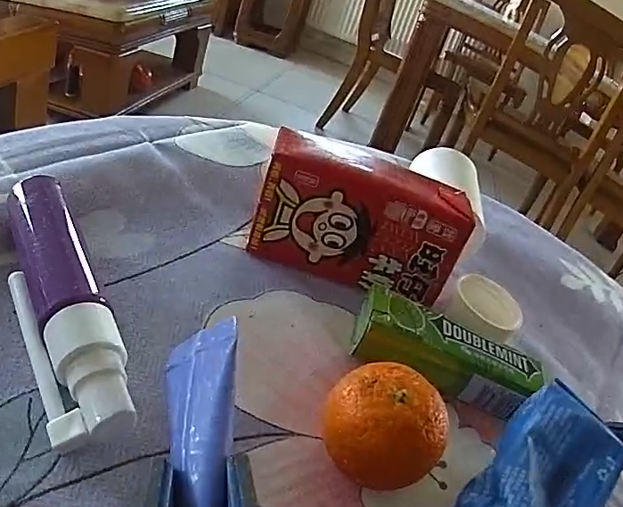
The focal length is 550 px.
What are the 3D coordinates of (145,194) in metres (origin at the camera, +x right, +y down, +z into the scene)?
(-0.071, -0.027, 0.234)

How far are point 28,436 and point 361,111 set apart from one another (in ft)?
8.637

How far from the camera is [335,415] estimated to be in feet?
0.514

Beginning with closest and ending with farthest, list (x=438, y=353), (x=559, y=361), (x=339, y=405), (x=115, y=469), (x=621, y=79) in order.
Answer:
1. (x=115, y=469)
2. (x=339, y=405)
3. (x=438, y=353)
4. (x=559, y=361)
5. (x=621, y=79)

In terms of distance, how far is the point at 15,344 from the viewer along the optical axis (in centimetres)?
15.0

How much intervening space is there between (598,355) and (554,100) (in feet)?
5.305

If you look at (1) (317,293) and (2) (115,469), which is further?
(1) (317,293)

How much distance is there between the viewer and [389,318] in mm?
198

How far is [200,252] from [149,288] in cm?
3.3

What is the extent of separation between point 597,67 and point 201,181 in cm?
168.2

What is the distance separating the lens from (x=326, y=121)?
2.360 metres

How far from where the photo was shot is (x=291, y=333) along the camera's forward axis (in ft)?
0.662

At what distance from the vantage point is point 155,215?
22.6cm

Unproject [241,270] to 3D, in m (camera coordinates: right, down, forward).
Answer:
(-0.028, 0.007, 0.220)

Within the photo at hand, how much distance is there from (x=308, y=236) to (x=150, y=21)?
168.7cm

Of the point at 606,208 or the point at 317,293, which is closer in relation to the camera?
the point at 317,293

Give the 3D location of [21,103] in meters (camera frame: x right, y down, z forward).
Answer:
(-0.525, -0.303, 0.912)

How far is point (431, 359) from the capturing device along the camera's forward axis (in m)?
0.197

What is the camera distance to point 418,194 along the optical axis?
219mm

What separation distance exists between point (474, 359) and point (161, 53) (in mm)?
2347

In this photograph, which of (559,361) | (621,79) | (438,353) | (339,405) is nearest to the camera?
(339,405)

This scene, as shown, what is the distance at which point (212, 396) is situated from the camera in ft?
0.416

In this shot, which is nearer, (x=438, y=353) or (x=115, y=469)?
(x=115, y=469)
